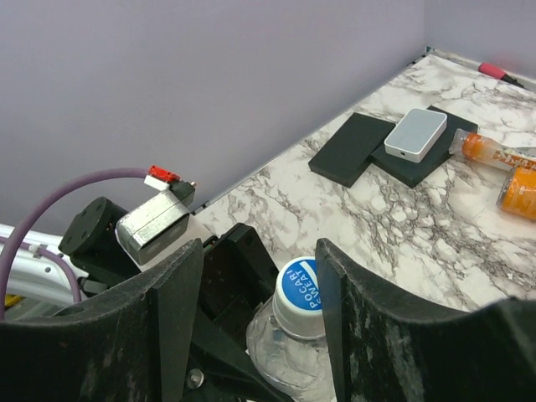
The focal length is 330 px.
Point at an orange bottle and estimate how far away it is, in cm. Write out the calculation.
Pixel: (516, 198)
Opposite edges: (516, 168), (516, 213)
Apparent size = 213 − 168 = 45 px
True size ≈ 6.3 cm
Depth = focal length × true size / apparent size = 330 × 6.3 / 45 = 46.2 cm
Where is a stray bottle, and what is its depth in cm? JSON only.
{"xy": [479, 148], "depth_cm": 48.9}
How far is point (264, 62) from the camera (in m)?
0.647
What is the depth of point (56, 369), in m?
0.054
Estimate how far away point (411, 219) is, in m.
0.537
